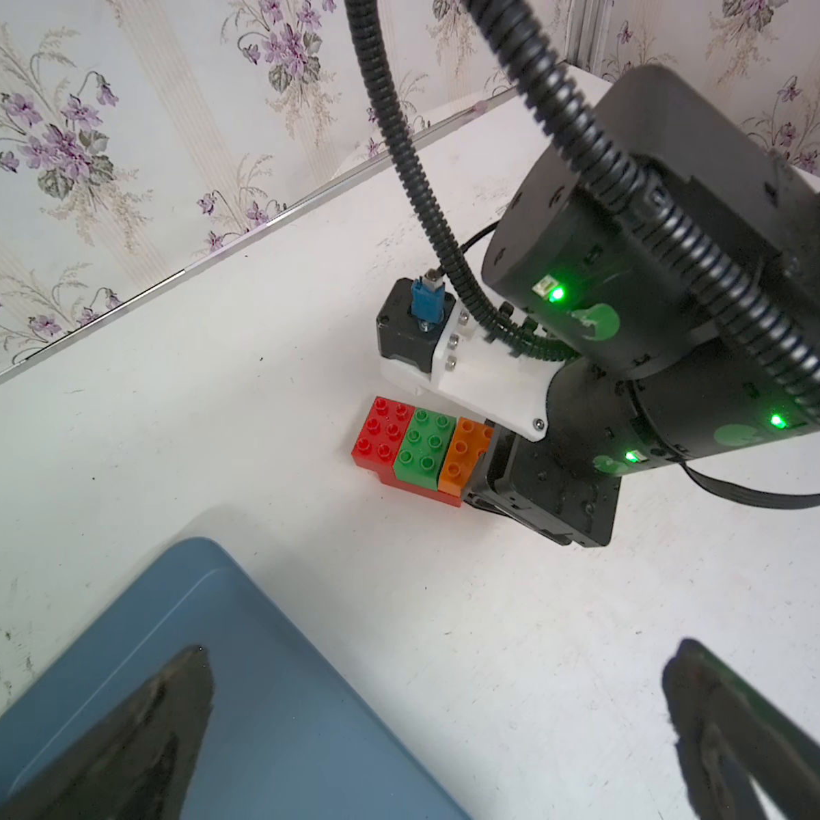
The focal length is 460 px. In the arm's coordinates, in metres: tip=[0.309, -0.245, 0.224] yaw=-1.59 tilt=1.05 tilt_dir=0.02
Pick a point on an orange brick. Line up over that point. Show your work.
Orange brick: at (471, 439)
Going straight down, the gripper lands at: (467, 703)
Gap right in the image ≈ 0.008 m
Gap up in the image ≈ 0.145 m
Image right, in the arm's axes = (cos(yaw), sin(yaw)) = (cos(-1.59), sin(-1.59)) = (-0.019, -1.000)
Image up, in the arm's axes = (-sin(yaw), cos(yaw)) = (1.000, -0.019)
Move = gap right × image right + gap up × image up = 0.008 × (-0.019, -1.000) + 0.145 × (1.000, -0.019) = (0.145, -0.011) m
New position = tip + move = (0.309, -0.245) + (0.145, -0.011) = (0.454, -0.256) m
Distance to move = √(0.145² + (-0.011)²) = 0.145 m
Lined up before moving (within 0.02 m)? 0.145 ≥ 0.02, so no
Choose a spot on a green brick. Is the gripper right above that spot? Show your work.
Green brick: at (425, 445)
Going straight down, the gripper lands at: (467, 703)
Gap right in the image ≈ -0.025 m
Gap up in the image ≈ 0.144 m
Image right, in the arm's axes = (cos(yaw), sin(yaw)) = (cos(-1.59), sin(-1.59)) = (-0.019, -1.000)
Image up, in the arm's axes = (-sin(yaw), cos(yaw)) = (1.000, -0.019)
Move = gap right × image right + gap up × image up = -0.025 × (-0.019, -1.000) + 0.144 × (1.000, -0.019) = (0.144, 0.022) m
New position = tip + move = (0.309, -0.245) + (0.144, 0.022) = (0.453, -0.223) m
Distance to move = √(0.144² + 0.022²) = 0.146 m
Lined up (within 0.02 m)? 0.146 ≥ 0.02, so no
